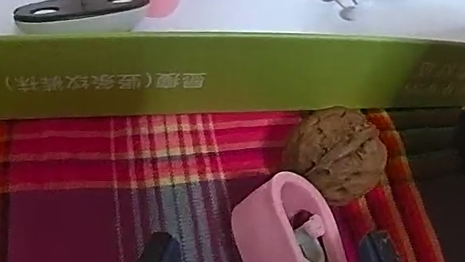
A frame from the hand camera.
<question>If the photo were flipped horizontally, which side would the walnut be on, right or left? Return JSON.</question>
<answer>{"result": "left"}</answer>
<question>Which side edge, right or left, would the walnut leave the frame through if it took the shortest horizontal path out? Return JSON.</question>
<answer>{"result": "right"}</answer>
